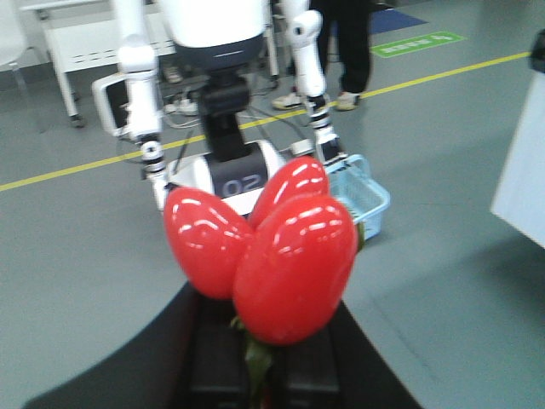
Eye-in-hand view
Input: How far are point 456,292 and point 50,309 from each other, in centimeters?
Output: 145.9 cm
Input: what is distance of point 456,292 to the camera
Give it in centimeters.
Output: 145.4 cm
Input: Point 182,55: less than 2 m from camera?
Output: yep
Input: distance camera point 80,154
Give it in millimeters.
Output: 2550 mm
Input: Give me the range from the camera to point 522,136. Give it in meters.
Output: 1.082 m
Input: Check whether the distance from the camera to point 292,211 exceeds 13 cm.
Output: nope
